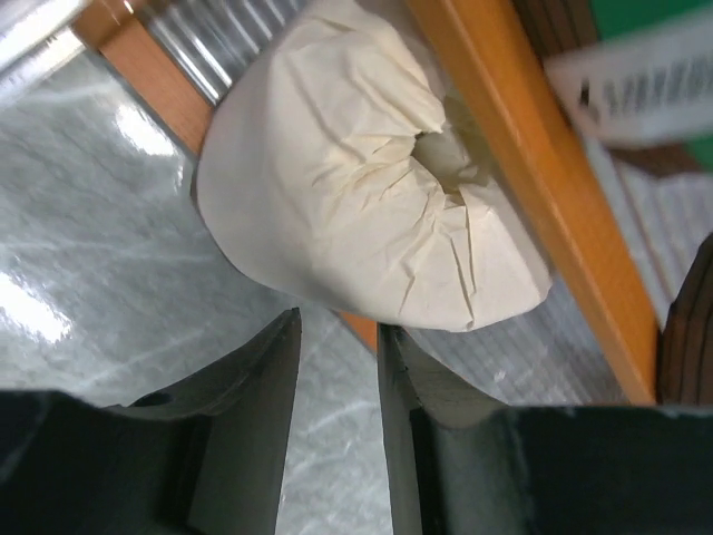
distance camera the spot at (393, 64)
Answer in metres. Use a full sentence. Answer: In camera coordinates, the spot at (393, 64) has a depth of 0.095m.
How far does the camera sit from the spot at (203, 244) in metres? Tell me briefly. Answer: The depth at the spot at (203, 244) is 0.226m.
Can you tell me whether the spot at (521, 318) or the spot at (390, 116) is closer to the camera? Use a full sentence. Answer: In the comparison between the spot at (521, 318) and the spot at (390, 116), the closer to the camera is the spot at (390, 116).
